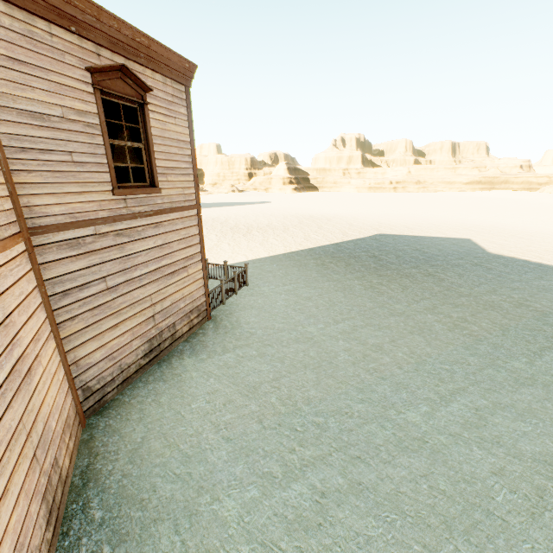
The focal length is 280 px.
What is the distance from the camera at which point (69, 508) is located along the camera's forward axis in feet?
12.9

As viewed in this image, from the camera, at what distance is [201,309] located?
870 cm

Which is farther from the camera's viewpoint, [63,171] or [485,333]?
[485,333]

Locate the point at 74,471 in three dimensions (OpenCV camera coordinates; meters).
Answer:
(-3.23, 3.12, 4.43)

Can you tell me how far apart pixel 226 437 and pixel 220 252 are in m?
13.5

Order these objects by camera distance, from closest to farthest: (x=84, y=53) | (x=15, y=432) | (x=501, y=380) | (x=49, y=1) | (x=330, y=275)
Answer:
(x=15, y=432), (x=49, y=1), (x=84, y=53), (x=501, y=380), (x=330, y=275)

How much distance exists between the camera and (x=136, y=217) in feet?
19.4

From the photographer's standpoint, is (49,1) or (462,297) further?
(462,297)

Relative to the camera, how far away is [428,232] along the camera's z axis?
2359 cm

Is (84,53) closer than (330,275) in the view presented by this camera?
Yes

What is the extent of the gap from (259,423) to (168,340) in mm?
3499

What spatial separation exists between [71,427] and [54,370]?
3.67ft

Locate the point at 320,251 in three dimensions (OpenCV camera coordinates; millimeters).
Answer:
(2872, -1645, 17844)

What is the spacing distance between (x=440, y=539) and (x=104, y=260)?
269 inches

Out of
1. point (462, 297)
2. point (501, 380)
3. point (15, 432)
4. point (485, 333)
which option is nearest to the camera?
point (15, 432)

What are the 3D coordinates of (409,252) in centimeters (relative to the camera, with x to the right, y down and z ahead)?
(831, -149, 1733)

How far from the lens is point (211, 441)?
4.91 m

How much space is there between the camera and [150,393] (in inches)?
237

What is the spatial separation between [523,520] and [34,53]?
372 inches

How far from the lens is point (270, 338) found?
26.6 ft

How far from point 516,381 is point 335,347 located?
13.4 feet

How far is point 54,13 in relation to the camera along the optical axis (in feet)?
13.4

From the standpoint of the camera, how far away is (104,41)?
4816 millimetres
